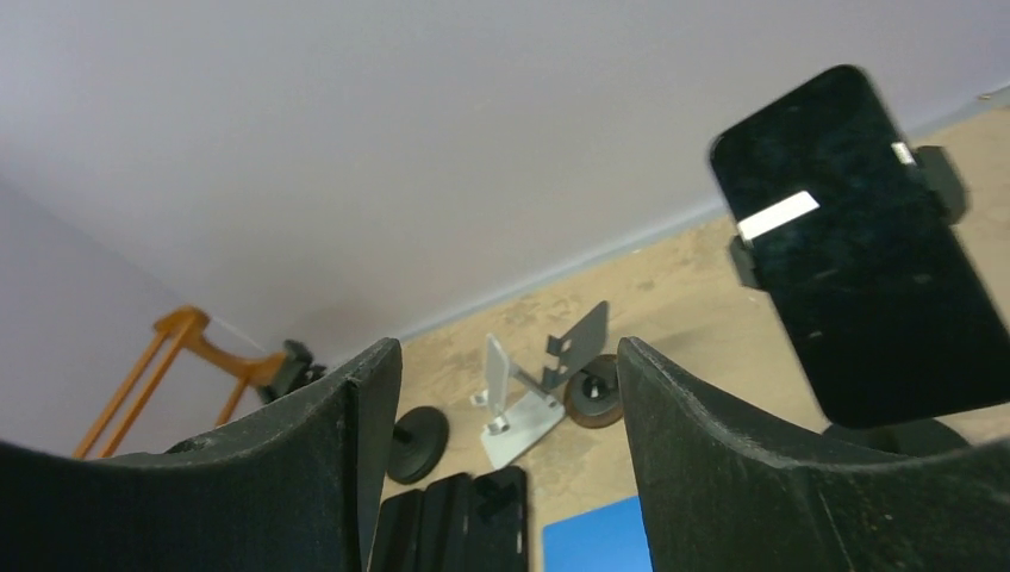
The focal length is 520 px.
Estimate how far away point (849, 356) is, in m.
0.21
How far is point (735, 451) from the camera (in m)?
0.07
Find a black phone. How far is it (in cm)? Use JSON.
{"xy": [896, 330], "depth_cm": 20.4}
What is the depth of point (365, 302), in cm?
86.9
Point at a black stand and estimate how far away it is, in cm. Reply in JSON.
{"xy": [422, 426], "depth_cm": 71.5}
